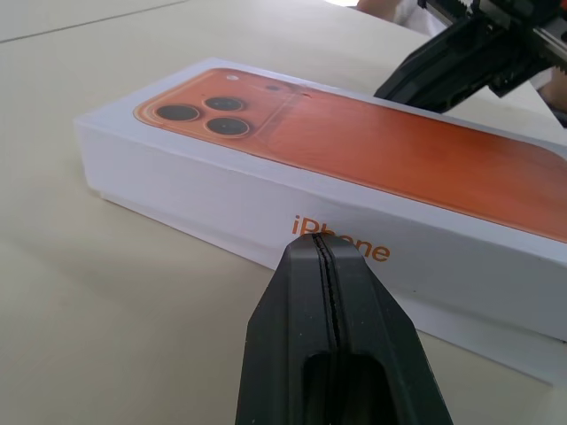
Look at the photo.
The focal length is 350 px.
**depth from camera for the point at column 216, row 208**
4.4in

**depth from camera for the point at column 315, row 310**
2.5in

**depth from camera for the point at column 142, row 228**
5.0in

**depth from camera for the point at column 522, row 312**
3.8in

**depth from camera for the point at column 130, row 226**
5.0in

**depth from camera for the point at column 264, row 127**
4.8in

